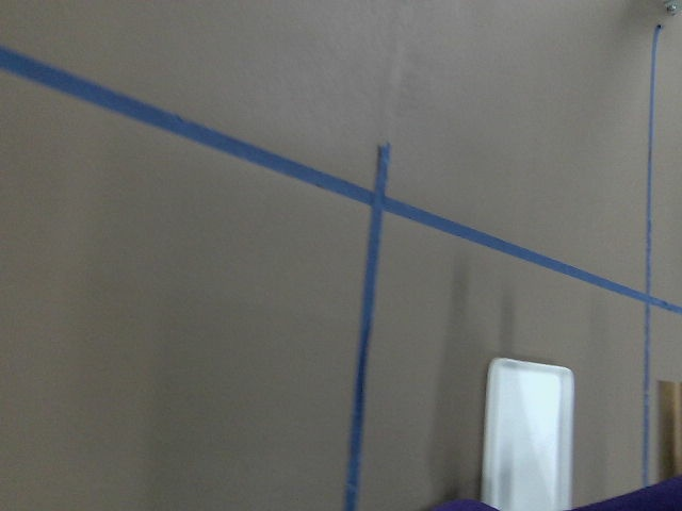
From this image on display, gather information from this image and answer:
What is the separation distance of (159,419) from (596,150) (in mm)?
483

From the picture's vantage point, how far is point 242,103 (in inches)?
11.03

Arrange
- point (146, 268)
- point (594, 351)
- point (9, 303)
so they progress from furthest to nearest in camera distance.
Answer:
point (594, 351) > point (146, 268) > point (9, 303)

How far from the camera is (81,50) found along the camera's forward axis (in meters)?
0.232

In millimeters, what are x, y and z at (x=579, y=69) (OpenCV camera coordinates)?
(240, -191, 500)

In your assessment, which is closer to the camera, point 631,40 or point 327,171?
point 327,171

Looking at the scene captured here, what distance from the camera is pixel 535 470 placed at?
1.364ft

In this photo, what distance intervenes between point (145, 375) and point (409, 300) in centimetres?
18.0

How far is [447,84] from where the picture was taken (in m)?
0.382

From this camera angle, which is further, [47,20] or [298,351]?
[298,351]

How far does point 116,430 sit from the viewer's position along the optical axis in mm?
234

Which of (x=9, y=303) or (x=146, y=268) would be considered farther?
(x=146, y=268)

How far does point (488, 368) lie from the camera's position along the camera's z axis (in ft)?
1.287

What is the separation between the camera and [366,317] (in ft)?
1.064

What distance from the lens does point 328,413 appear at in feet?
0.994

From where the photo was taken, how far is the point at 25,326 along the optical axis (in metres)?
0.215

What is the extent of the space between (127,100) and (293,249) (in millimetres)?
117

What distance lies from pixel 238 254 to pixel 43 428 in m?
0.121

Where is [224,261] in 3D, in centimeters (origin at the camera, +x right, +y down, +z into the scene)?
(-6.4, 0.2, 27.0)

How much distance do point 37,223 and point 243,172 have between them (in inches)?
4.11

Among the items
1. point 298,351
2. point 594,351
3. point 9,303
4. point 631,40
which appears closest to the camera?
point 9,303

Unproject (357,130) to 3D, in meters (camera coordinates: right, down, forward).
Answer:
(0.011, -0.085, 0.328)

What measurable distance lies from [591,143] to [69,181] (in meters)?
0.482
